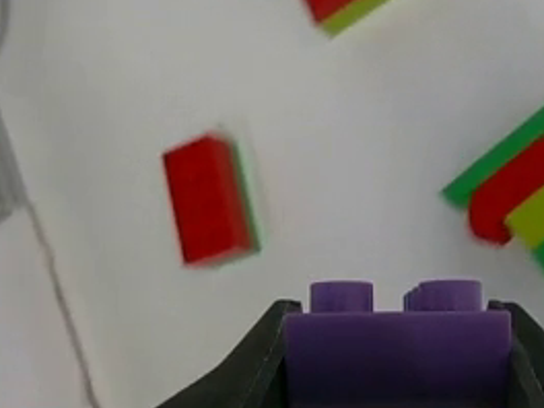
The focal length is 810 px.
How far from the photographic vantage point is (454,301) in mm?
124

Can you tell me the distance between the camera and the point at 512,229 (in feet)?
1.162

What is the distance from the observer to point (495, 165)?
1.168 feet

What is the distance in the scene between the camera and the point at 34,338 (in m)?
0.506

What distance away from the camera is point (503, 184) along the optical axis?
35.2cm

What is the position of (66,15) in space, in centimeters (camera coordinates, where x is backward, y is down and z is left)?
(-53.4, -11.8, 12.5)

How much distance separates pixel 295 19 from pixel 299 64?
0.087 ft

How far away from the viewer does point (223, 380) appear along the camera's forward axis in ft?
0.350

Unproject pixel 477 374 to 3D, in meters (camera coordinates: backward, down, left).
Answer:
(-0.117, 0.025, -0.030)

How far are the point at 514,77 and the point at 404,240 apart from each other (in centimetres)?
9.8

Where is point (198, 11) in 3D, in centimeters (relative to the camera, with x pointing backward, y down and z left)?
(-48.5, -11.2, 4.1)

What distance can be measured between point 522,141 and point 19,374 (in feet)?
1.074

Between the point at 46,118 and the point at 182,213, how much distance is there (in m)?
0.143

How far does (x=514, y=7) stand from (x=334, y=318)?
31.3cm

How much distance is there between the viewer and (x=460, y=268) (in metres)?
0.388

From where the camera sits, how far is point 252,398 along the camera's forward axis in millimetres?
99

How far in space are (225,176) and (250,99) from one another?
50mm

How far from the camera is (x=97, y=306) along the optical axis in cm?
49.1
